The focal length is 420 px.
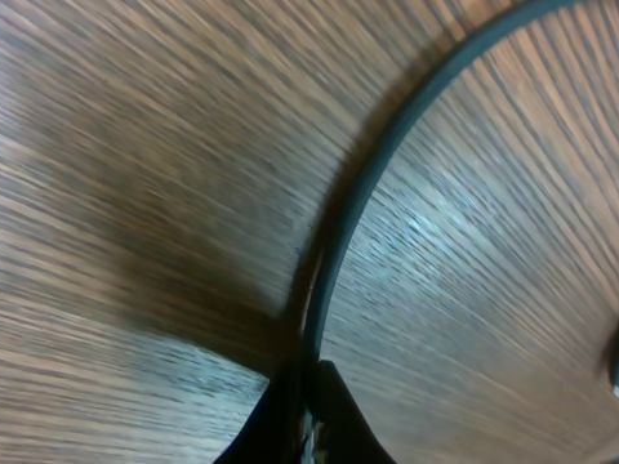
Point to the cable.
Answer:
(382, 155)

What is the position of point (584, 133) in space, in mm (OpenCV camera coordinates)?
(65, -23, 97)

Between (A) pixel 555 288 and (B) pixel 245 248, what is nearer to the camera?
(B) pixel 245 248

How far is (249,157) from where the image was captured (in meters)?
0.070

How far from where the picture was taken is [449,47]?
7.4 centimetres

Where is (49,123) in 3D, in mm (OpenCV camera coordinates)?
(-36, -15, 57)

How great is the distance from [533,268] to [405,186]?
0.185 feet

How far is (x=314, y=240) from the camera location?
0.274 feet

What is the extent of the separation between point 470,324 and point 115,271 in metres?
0.094

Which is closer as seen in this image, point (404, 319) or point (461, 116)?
point (461, 116)

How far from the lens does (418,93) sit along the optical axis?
75mm

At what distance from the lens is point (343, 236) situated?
0.084m

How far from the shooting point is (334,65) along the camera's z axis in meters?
0.068

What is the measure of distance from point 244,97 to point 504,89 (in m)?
0.053

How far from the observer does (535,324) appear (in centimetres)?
13.2

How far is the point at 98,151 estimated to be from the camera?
6.2 cm

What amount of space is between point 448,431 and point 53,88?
151 millimetres

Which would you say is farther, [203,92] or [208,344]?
[208,344]
